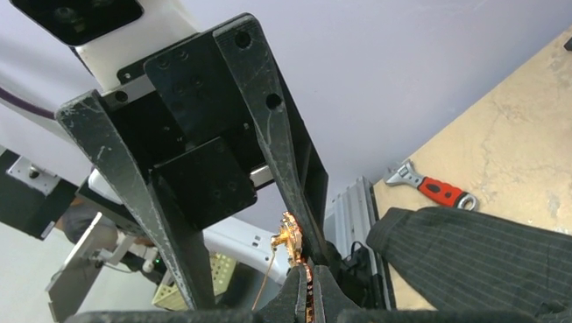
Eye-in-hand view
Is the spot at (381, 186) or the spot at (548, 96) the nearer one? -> The spot at (548, 96)
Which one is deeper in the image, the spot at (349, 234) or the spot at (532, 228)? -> The spot at (349, 234)
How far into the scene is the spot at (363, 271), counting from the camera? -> 25.5 inches
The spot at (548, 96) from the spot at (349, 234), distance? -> 16.6 inches
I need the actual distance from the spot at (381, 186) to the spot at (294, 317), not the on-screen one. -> 28.1 inches
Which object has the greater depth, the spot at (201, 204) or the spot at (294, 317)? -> The spot at (201, 204)
